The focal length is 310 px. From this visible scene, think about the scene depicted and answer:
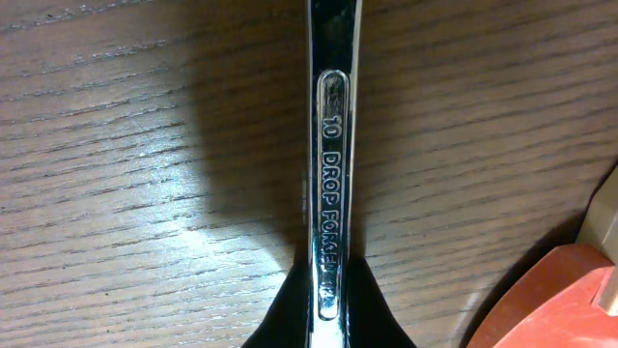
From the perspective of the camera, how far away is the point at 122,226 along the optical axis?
8.3cm

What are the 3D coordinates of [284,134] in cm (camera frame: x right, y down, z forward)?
(-0.5, -0.9, 7.3)

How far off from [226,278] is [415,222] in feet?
0.19

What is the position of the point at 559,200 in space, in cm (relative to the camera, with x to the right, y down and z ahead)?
(7.2, 0.8, 8.8)

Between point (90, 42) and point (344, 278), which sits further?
point (344, 278)

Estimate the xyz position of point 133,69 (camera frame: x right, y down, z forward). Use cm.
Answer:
(-3.5, -2.1, 6.4)

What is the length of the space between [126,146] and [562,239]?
126 millimetres

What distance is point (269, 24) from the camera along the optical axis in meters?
0.06

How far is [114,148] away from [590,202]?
0.419 ft

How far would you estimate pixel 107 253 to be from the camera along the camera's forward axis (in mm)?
88

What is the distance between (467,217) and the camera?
0.292 feet

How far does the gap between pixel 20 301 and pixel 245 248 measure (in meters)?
0.07

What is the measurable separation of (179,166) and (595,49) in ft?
0.32

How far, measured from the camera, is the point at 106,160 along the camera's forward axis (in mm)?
73

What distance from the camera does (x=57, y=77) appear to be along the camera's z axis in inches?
2.50

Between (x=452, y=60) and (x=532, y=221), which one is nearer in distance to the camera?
(x=452, y=60)

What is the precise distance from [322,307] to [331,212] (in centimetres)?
3.1

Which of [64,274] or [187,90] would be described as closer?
[187,90]

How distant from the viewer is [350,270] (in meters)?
0.09

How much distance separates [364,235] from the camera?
0.295 ft

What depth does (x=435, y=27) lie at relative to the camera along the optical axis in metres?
0.06
